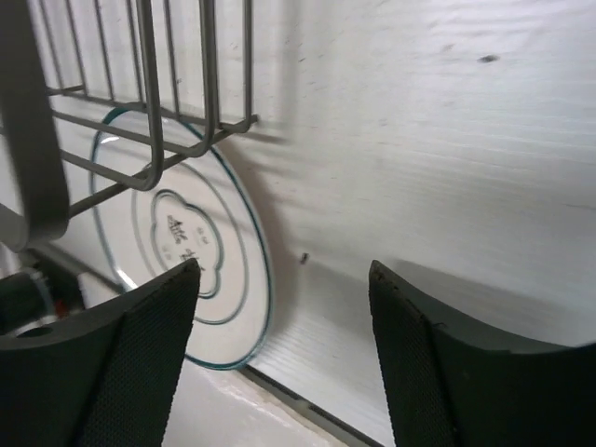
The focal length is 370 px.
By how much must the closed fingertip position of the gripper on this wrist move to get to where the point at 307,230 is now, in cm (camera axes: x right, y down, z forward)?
(1.1, -1.6, 3.8)

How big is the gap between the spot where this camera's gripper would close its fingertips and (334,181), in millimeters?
49

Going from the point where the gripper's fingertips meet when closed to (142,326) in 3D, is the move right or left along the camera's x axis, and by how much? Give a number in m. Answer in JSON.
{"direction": "left", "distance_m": 0.035}

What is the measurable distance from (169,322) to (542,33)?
0.145 m

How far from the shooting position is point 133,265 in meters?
0.308

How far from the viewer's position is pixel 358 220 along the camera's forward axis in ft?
0.550

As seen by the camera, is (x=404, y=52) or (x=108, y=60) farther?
(x=108, y=60)

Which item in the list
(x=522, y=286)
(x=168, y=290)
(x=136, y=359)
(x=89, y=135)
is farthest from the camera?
(x=89, y=135)

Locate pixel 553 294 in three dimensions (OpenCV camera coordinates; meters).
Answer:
(0.092, 0.024, 0.130)

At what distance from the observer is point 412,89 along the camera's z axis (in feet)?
0.445

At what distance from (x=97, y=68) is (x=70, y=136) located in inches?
3.33

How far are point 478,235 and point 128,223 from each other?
0.256 meters

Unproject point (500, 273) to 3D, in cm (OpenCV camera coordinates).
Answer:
(7.7, 1.7, 13.8)

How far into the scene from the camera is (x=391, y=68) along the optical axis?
0.137m

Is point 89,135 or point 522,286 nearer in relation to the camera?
point 522,286

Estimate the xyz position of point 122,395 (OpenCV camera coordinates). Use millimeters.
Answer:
(-42, 40, 86)

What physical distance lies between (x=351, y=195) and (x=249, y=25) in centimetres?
9.1

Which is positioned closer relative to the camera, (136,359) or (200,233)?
(136,359)

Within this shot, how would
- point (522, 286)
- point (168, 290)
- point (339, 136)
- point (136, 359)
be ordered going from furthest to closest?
point (339, 136) → point (522, 286) → point (168, 290) → point (136, 359)

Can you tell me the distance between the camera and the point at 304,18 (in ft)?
0.494

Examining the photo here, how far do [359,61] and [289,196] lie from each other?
7.2 centimetres

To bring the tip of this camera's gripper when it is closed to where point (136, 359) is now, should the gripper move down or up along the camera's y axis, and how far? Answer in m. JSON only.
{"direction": "down", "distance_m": 0.017}

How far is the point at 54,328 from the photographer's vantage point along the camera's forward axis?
0.080m

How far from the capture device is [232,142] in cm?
19.7

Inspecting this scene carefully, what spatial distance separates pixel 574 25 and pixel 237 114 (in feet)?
0.458

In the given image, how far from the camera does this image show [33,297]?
0.415 meters

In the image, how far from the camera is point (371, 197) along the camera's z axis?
160mm
